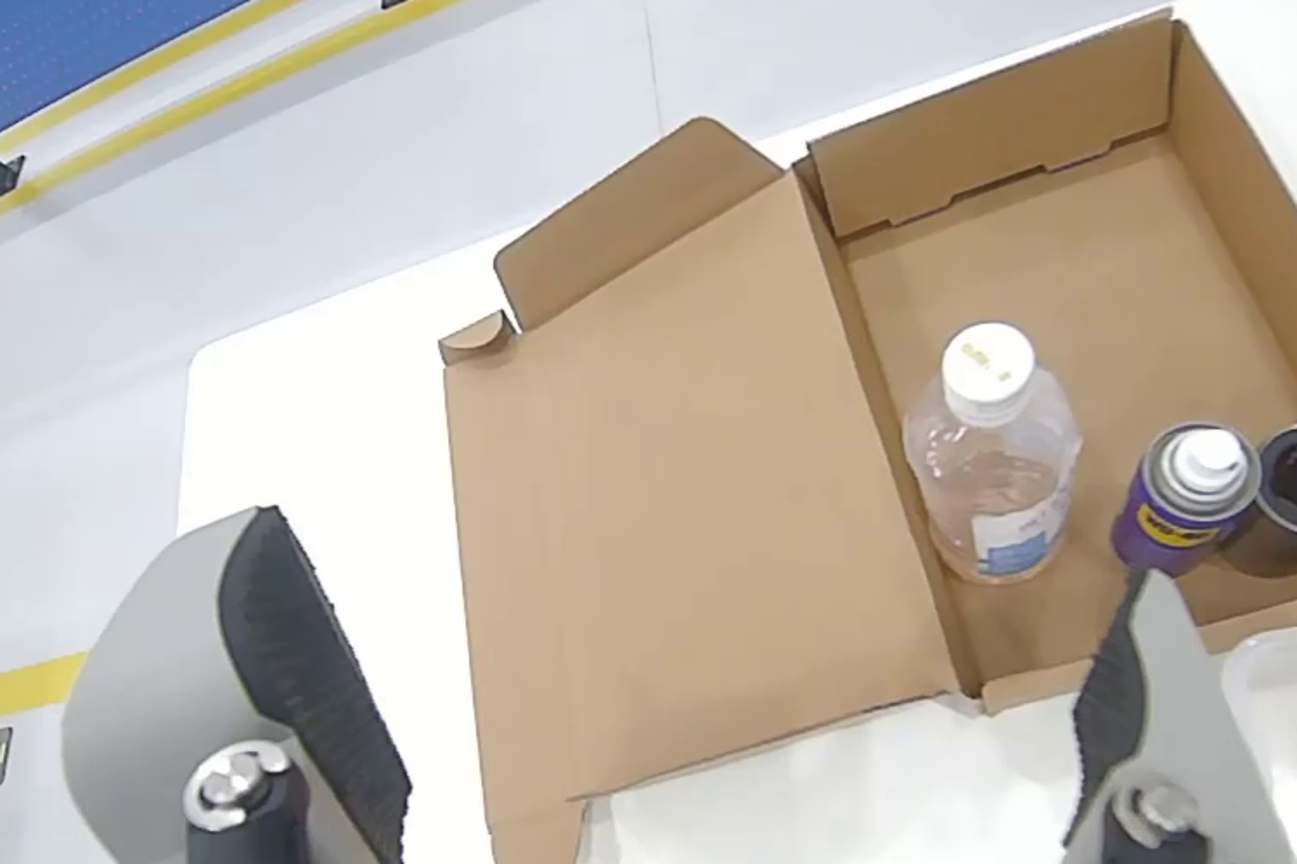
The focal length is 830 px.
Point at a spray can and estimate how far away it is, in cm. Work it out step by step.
Position in the image: (1197, 477)
Endpoints: (1134, 477), (1242, 524)
Size in the image = √((1242 - 1134)² + (524 - 477)²) = 118 px
True size ≈ 4.5 cm
Depth = focal length · true size / size in the image = 830 · 4.5 / 118 = 31.7 cm
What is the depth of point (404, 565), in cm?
54.1
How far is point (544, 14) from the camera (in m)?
1.90
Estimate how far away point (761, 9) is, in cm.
170.3
